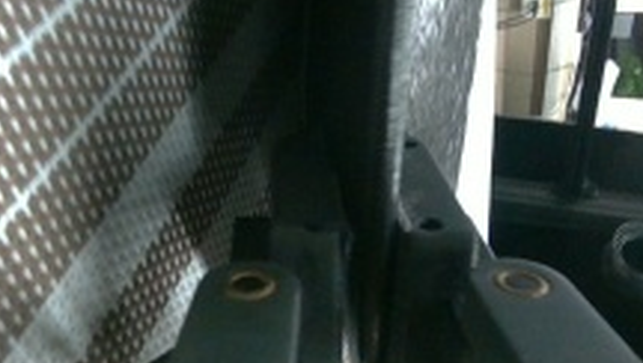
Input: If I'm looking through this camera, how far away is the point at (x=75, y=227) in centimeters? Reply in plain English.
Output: The range from the camera to the point at (x=75, y=227) is 7.3 centimetres.
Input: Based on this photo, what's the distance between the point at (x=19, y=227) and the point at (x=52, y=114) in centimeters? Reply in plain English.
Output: The point at (x=52, y=114) lies at a distance from the point at (x=19, y=227) of about 1.2 centimetres.
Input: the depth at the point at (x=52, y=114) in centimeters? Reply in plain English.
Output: The camera is separated from the point at (x=52, y=114) by 6.6 centimetres.
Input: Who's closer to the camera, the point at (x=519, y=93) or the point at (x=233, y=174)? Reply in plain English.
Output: Between the point at (x=233, y=174) and the point at (x=519, y=93), the nearer to the camera turns out to be the point at (x=233, y=174).
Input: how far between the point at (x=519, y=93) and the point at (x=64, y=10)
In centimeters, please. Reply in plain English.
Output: The distance separating the point at (x=519, y=93) and the point at (x=64, y=10) is roughly 188.7 centimetres.
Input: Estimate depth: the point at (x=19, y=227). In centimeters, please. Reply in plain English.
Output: Measured from the camera, the point at (x=19, y=227) is 6.4 centimetres away.
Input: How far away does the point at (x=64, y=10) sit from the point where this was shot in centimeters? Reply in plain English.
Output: From the viewpoint of this photo, the point at (x=64, y=10) is 6.5 centimetres away.
